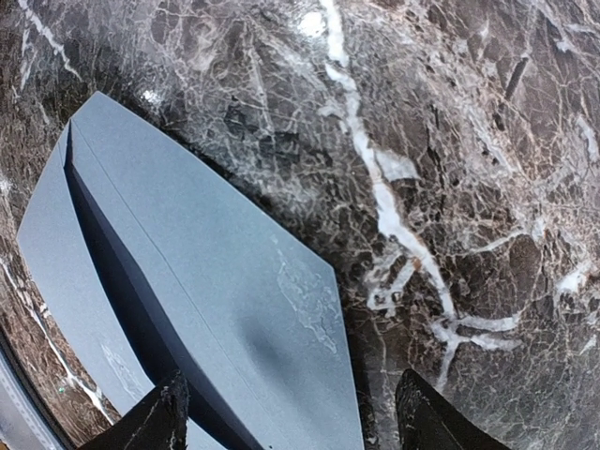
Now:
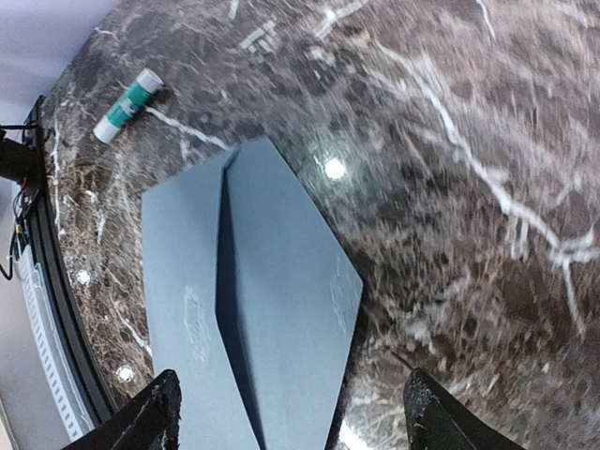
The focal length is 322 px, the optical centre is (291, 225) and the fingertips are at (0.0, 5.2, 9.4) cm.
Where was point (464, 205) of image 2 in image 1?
[312, 199]
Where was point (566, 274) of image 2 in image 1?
[449, 354]
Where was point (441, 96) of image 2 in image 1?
out of view
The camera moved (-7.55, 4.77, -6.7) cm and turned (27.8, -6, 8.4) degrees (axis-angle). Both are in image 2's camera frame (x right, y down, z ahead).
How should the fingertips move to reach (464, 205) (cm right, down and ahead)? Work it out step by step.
In image 1: (312, 199)
Lens distortion: noticeable, but triangulation still works here
Corrected for the turn = (312, 199) rotated by (-27.8, 6, -8.4) degrees = (358, 357)
Shift in y = 357 - 205 = 152 px
Pixels from centre = 357 - 225 = 132 px
Depth = (focal length * move down - pixels from centre * move ahead) / shift = (322 * 4.77 - 132 * (-6.7)) / 152 = (1535.94 - (-884.4)) / 152 = 2420.34 / 152 = 15.9 cm
Right of the camera: about 9.5 cm
Down from the camera: about -1.1 cm
Offset = (right, down, depth) - fingertips = (9.5, -1.1, 15.9) - (0.0, 5.2, 9.4) = (9.5, -6.3, 6.5) cm
Would the fingertips close on that exact spot? no
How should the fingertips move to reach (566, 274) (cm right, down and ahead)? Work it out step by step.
In image 1: (449, 354)
Lens distortion: noticeable, but triangulation still works here
Corrected for the turn = (449, 354) rotated by (-27.8, 6, -8.4) degrees = (616, 580)
Shift in y = 580 - 274 = 306 px
Pixels from centre = 580 - 225 = 355 px
Depth = (focal length * move down - pixels from centre * move ahead) / shift = (322 * 4.77 - 355 * (-6.7)) / 306 = (1535.94 - (-2378.5)) / 306 = 3914.44 / 306 = 12.8 cm
Right of the camera: about 14.9 cm
Down from the camera: about 2.6 cm
Offset = (right, down, depth) - fingertips = (14.9, 2.6, 12.8) - (0.0, 5.2, 9.4) = (14.9, -2.6, 3.4) cm
Would the fingertips close on that exact spot? no
